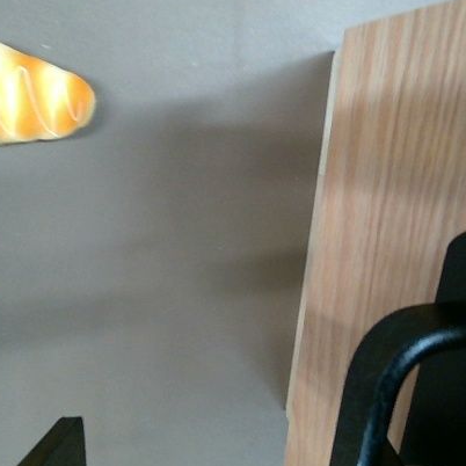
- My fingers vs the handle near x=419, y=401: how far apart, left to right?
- right by 7 centimetres
